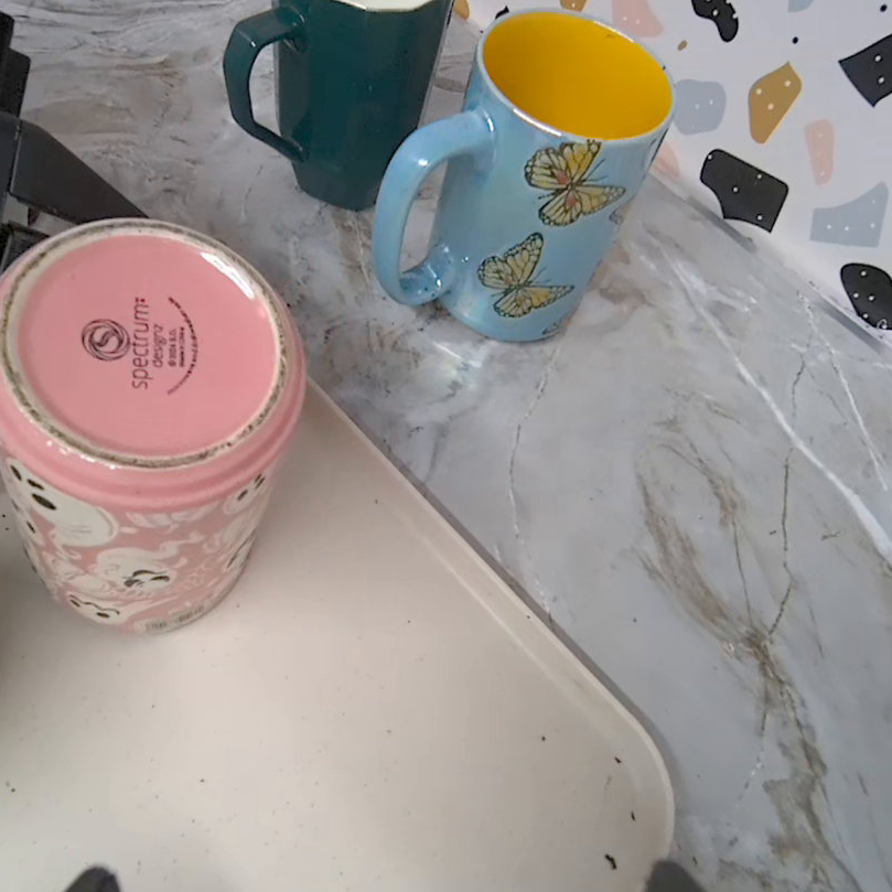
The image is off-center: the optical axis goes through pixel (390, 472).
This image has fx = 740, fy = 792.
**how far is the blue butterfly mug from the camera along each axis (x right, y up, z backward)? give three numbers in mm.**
(64, 120, -285)

